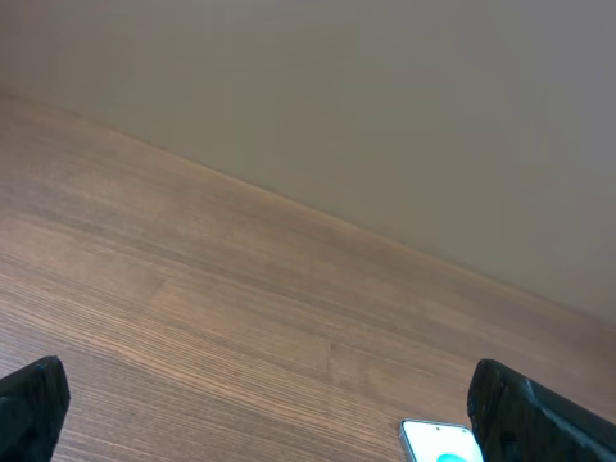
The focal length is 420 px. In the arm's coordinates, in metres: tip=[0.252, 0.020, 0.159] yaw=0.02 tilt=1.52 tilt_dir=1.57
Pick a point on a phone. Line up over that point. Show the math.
Phone: at (435, 442)
Going straight down, the gripper lands: below the image
Gap right in the image ≈ 0.197 m
Gap up in the image ≈ 0.134 m
Image right, in the arm's axes = (cos(yaw), sin(yaw)) = (cos(0.02), sin(0.02)) = (1.000, 0.020)
Image up, in the arm's axes = (-sin(yaw), cos(yaw)) = (-0.020, 1.000)
Move = gap right · image right + gap up · image up = 0.197 · (1.000, 0.020) + 0.134 · (-0.020, 1.000) = (0.194, 0.138) m
Goal = tip + move = (0.252, 0.020) + (0.194, 0.138) = (0.446, 0.158) m
Length of the move = √(0.194² + 0.138²) = 0.238 m
Lined up before the move (within 0.02 m)? 0.238 ≥ 0.02, so no
